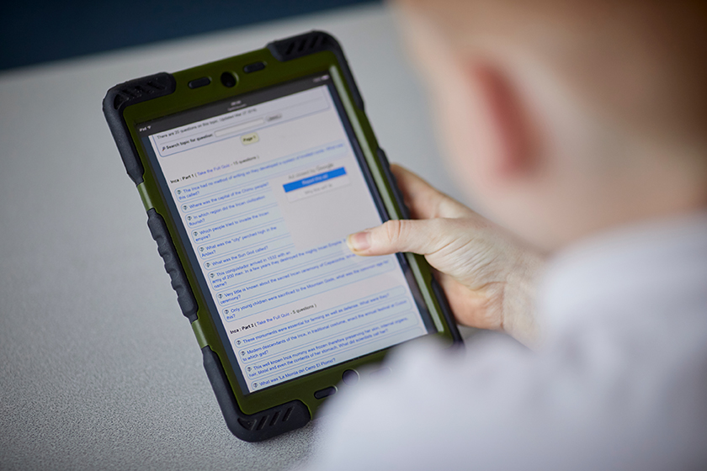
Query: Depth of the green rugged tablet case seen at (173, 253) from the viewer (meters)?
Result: Approximately 0.433m.
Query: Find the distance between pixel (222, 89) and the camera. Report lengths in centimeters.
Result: Approximately 46.0cm.
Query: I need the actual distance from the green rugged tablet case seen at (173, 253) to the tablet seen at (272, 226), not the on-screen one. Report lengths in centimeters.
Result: Approximately 5.6cm.
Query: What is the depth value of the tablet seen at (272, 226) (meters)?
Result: Approximately 0.452m.
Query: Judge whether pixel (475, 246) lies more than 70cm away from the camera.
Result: No.
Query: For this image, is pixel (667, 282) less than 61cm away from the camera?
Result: Yes.
